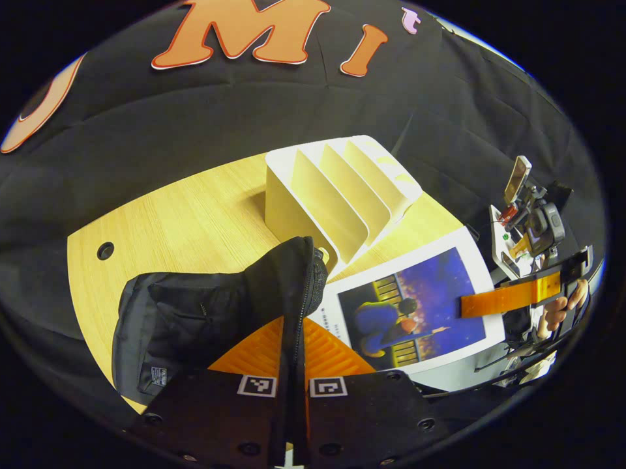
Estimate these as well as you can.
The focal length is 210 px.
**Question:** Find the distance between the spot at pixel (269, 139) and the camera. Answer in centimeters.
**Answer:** 56.4 cm

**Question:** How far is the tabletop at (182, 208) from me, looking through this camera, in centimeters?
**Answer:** 42.4 cm

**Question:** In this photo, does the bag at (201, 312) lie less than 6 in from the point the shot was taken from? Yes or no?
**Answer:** no

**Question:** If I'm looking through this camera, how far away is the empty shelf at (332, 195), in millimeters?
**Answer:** 379 mm

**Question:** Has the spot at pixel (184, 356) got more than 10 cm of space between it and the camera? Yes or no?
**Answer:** yes

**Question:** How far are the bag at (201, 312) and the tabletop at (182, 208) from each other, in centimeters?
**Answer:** 29.3 cm

